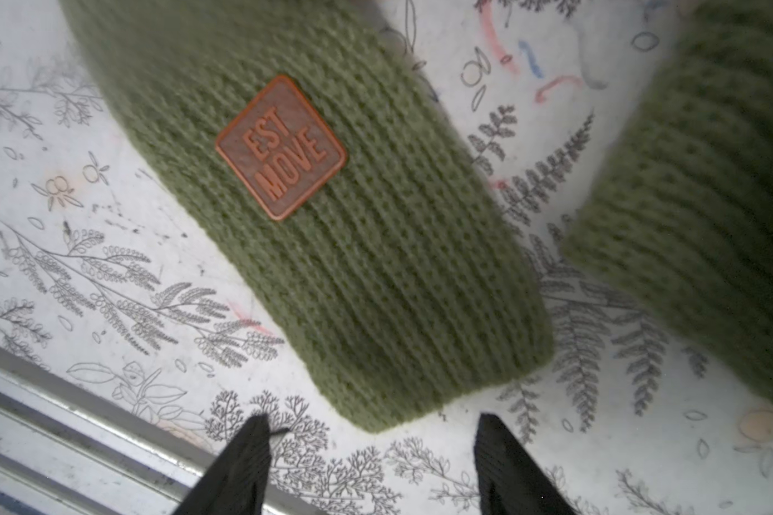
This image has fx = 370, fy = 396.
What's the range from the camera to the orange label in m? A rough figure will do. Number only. 0.11
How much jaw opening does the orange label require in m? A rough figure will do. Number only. 0.03
